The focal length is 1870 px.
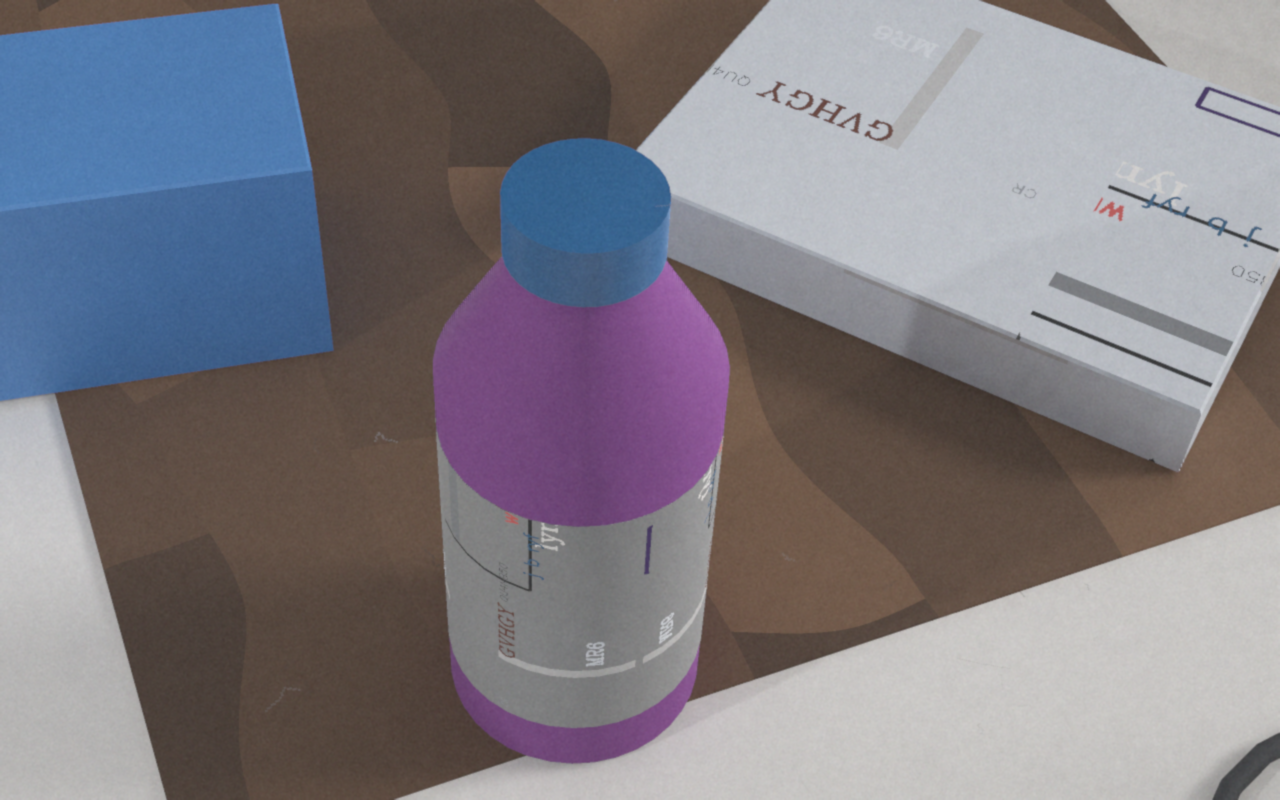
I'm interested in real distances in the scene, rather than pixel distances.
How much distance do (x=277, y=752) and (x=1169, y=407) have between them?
0.758 ft

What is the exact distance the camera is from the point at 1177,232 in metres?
0.506

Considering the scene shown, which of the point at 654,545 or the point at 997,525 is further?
the point at 997,525

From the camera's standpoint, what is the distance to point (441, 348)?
35.8 cm

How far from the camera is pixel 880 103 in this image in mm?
537

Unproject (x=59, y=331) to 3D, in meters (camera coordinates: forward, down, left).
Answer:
(0.467, -0.017, 0.145)

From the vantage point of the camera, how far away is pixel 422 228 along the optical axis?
53.0 cm

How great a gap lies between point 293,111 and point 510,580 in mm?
153

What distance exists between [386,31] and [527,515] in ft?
0.917

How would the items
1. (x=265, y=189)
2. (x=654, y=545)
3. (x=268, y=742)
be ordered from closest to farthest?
(x=654, y=545)
(x=268, y=742)
(x=265, y=189)

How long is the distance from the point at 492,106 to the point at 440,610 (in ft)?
0.610

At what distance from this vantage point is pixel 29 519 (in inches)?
17.99

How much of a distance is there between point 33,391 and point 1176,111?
0.326 metres

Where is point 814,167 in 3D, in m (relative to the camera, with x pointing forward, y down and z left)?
(0.518, -0.064, -0.048)

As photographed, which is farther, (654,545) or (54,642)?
(54,642)

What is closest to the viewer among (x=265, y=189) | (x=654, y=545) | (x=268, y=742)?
(x=654, y=545)

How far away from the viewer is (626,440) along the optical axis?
1.119 ft

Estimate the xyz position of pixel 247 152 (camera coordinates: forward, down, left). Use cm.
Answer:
(45.1, -6.0, 9.4)

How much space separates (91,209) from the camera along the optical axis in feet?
1.447

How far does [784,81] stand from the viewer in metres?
0.542

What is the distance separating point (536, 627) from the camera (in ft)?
1.243

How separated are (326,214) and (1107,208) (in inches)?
8.56
